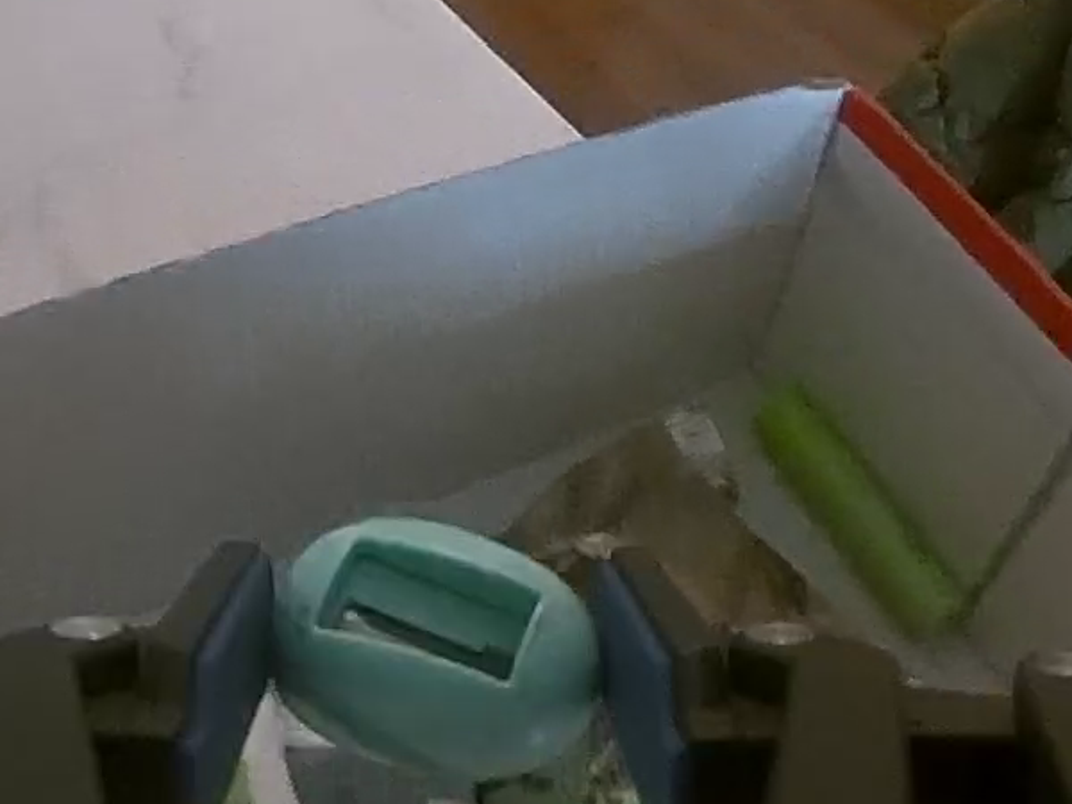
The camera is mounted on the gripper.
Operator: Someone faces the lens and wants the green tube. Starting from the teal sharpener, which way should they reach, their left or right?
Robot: Left.
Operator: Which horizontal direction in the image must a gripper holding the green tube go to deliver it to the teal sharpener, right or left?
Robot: Left.
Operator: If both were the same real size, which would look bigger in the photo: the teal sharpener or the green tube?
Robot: The teal sharpener.
